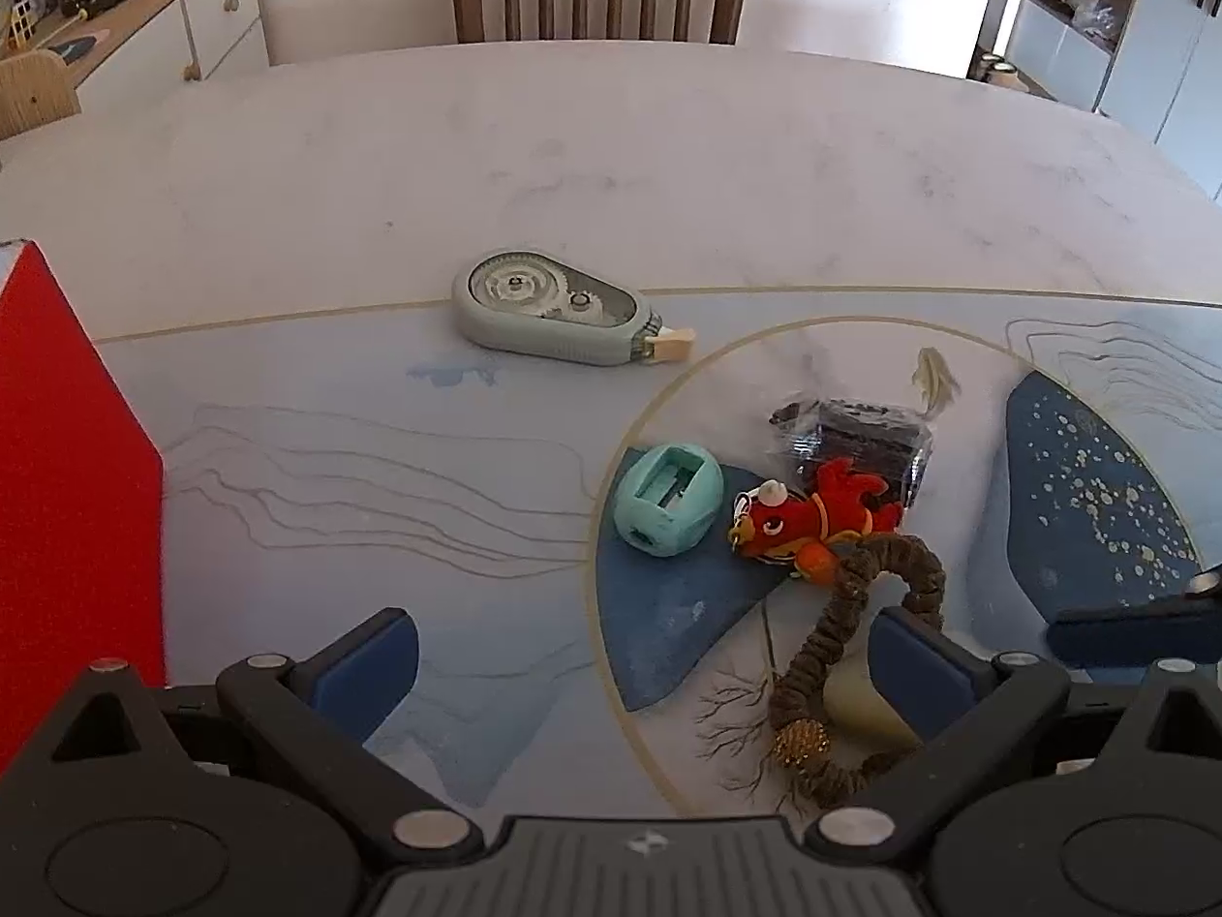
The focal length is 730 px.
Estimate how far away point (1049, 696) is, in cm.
8.3
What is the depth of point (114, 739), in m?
0.069
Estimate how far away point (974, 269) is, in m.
0.335
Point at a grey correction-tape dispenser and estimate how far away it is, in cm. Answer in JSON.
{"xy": [547, 306], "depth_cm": 27.0}
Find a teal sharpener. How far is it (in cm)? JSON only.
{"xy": [668, 498], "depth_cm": 22.2}
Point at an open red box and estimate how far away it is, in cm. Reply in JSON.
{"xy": [42, 474], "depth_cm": 13.5}
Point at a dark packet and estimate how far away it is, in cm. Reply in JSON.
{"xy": [857, 440], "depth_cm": 22.3}
